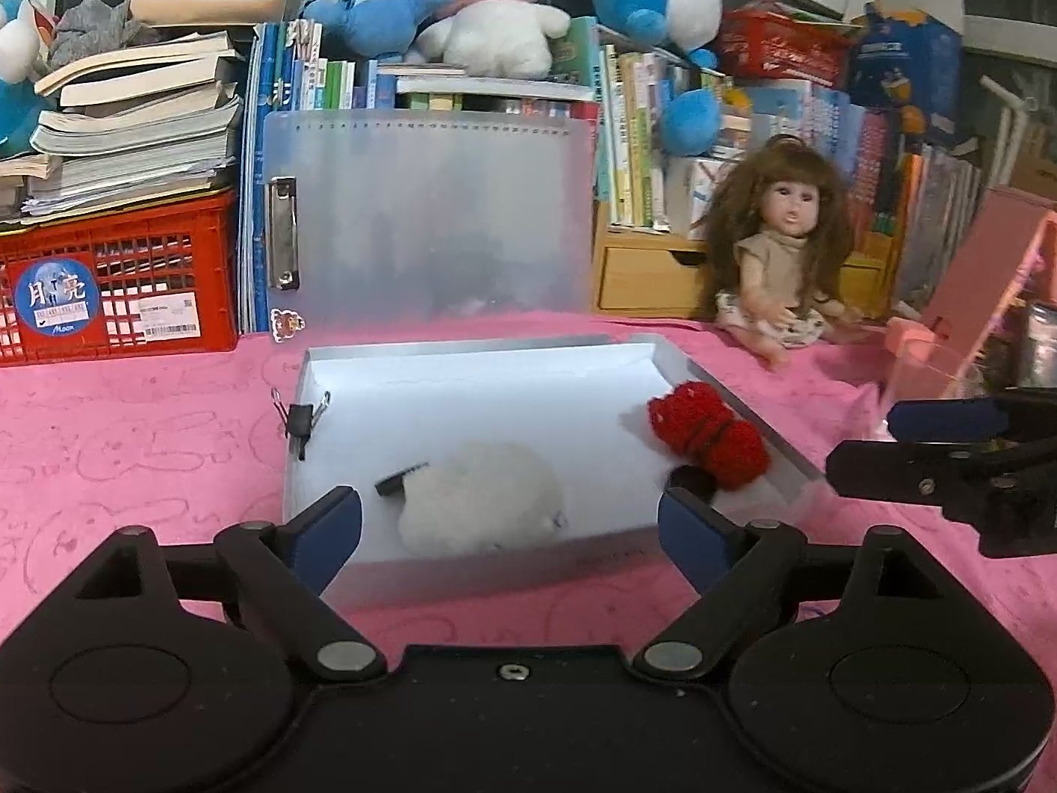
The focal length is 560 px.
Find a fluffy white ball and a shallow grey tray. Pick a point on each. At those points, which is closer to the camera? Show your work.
Fluffy white ball: at (477, 505), depth ≈ 26.3 cm
Shallow grey tray: at (441, 365), depth ≈ 43.2 cm
Depths: 26.3 < 43.2
Closer: fluffy white ball
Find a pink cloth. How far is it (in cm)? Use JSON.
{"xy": [104, 457], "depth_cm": 29.9}
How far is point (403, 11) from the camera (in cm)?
46.8
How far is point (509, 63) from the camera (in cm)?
51.3
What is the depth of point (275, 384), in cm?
41.6
